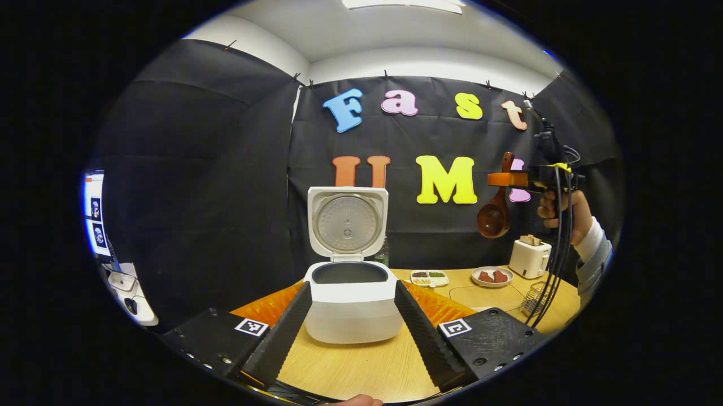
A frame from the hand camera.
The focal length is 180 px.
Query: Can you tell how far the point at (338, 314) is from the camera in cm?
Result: Roughly 24.5 centimeters.
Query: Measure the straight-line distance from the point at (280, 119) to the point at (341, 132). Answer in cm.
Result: Roughly 36.8 centimeters.
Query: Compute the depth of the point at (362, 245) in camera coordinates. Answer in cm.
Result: Roughly 54.1 centimeters.
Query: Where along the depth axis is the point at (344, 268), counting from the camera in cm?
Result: Roughly 49.1 centimeters.
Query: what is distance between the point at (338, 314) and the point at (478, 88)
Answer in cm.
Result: Roughly 144.7 centimeters.
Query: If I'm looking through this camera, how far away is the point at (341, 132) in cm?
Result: Roughly 94.7 centimeters.
